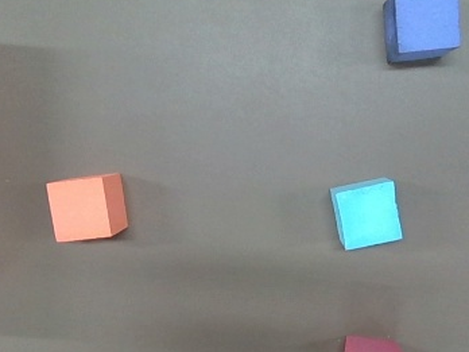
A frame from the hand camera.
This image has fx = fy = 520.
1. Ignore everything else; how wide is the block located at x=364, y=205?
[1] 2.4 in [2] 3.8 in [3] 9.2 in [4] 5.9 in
1
